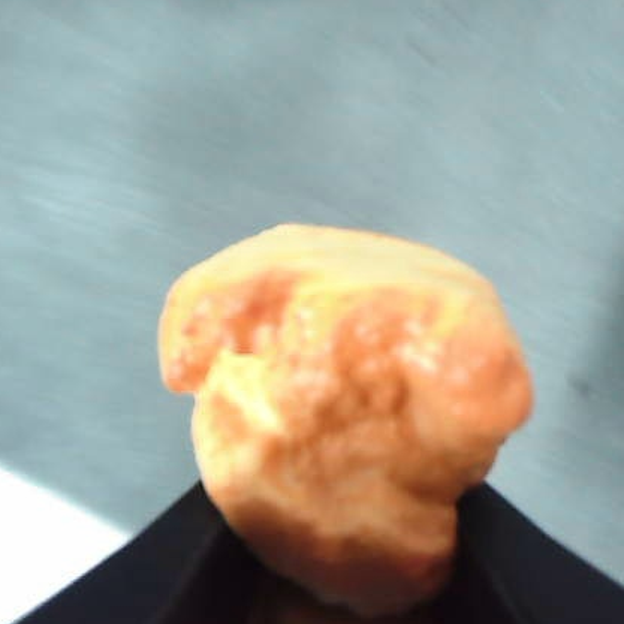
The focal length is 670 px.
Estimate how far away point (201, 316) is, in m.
0.083
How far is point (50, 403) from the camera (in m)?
0.367
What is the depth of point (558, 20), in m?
0.303
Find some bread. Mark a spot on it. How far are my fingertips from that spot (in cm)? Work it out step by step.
Where the fingertips would meet: pixel (342, 454), depth ≈ 12.3 cm
Bread: pixel (349, 361), depth ≈ 7.8 cm
Forward = object depth − fingertip depth = 7.8 − 12.3 = -4.5 cm
Right of the fingertips ≈ 0.0 cm
Down from the fingertips ≈ -2.2 cm
Total distance = √(forward² + right² + down²) = √((-4.5)² + 0.0² + (-2.2)²) = 5.0 cm
